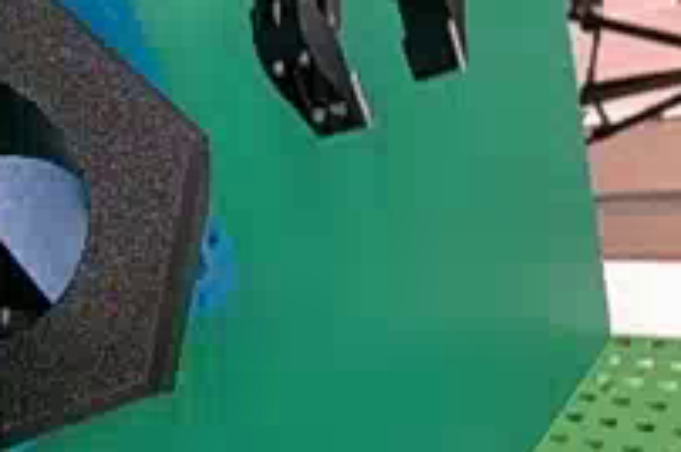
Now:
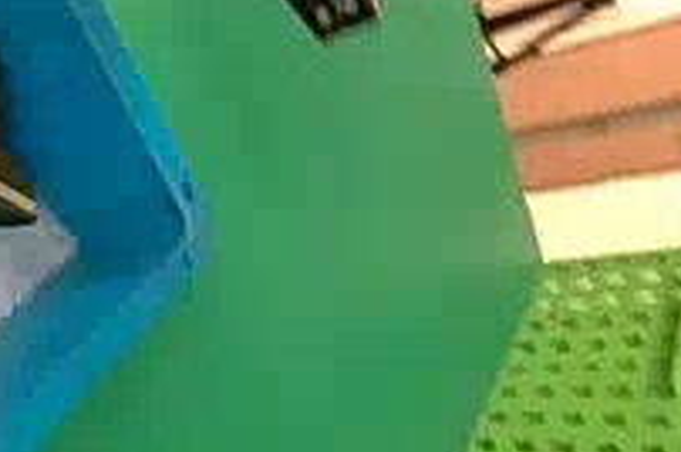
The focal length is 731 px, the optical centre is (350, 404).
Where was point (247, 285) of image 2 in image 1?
[283, 322]
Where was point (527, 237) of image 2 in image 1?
[596, 306]
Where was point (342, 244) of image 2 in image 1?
[389, 294]
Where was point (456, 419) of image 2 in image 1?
out of view
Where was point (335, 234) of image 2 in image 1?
[384, 284]
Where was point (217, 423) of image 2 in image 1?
[228, 450]
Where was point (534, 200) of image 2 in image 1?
[612, 268]
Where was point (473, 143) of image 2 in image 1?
[551, 209]
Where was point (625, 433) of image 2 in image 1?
out of view
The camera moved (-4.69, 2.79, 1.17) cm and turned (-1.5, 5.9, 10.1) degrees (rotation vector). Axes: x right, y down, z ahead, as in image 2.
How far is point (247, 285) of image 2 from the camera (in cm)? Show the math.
In image 1: (283, 322)
Lens distortion: small
Corrected for the turn = (283, 322) rotated by (1.5, -5.9, -10.1) degrees = (191, 321)
Shift in x = 191 − 247 = -56 px
Pixels from centre = 191 − 350 = -159 px
Depth = (focal length × move right − pixels from centre × move ahead) ÷ shift = (731 × (-4.69) − (-159) × 1.17) ÷ (-56) = (-3428.39 − (-186.03)) ÷ (-56) = -3242.36 ÷ (-56) = 57.9 cm
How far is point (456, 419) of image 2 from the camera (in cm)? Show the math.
In image 1: out of view, so can't triangulate
Estimated depth ≈ 89.7 cm
